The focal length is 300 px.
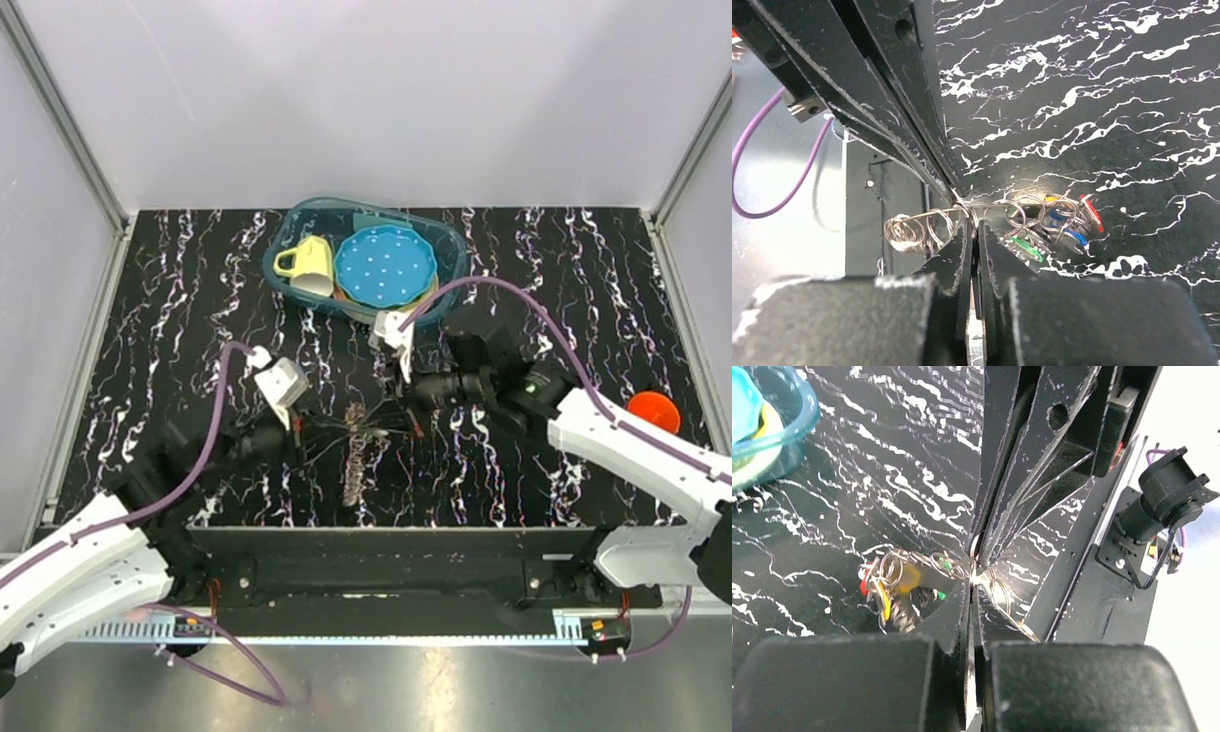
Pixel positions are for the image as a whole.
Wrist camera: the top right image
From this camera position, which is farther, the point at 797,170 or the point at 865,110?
the point at 797,170

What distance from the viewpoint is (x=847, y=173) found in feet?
1.462

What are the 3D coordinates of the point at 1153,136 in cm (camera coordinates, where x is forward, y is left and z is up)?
(34.3, -20.3, 5.7)

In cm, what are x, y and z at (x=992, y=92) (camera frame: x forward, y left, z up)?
(42.3, -2.0, 13.3)

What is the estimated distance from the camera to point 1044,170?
367 mm

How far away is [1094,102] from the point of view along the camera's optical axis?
0.376 m

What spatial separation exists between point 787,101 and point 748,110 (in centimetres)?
53.6

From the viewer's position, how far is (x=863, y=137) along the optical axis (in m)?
0.160

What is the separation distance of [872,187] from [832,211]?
0.244 feet

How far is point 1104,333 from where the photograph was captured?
0.030 metres

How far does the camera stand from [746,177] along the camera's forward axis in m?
0.509

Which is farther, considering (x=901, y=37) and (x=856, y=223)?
(x=856, y=223)

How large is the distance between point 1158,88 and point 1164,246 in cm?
19.0

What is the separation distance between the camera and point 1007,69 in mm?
427

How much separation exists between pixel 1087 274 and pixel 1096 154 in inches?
5.48

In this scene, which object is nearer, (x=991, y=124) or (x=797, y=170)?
(x=991, y=124)

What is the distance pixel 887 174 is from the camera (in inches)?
16.76
